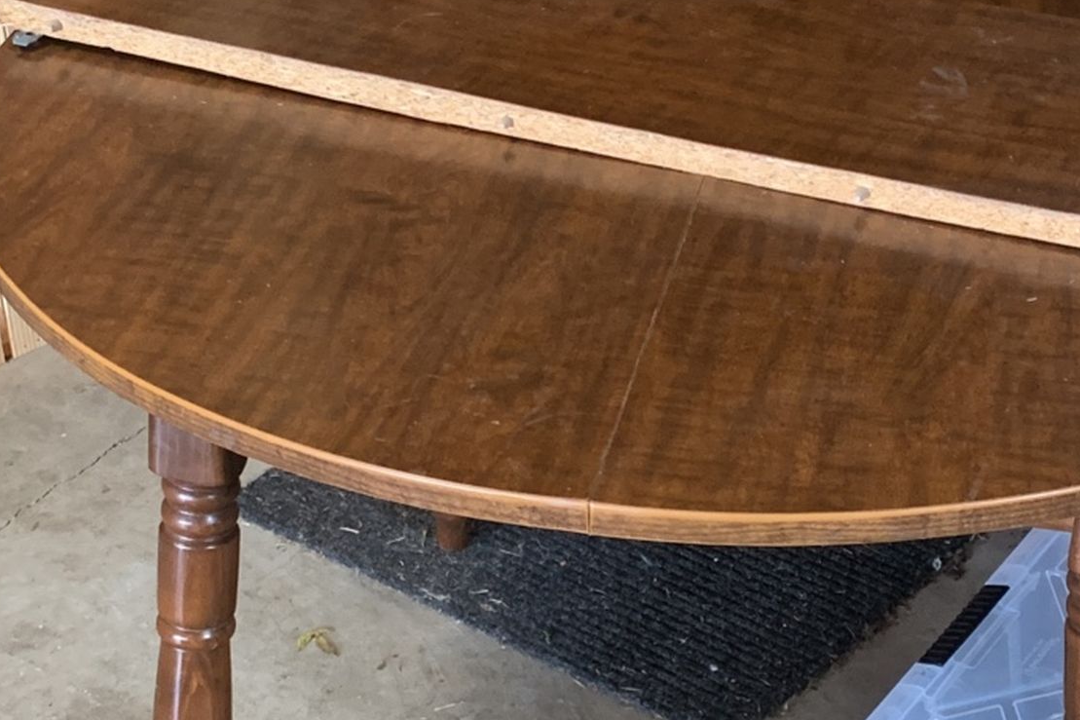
- depth from camera for the black doormat
Answer in m. Round it.
- Approx. 2.8 m.
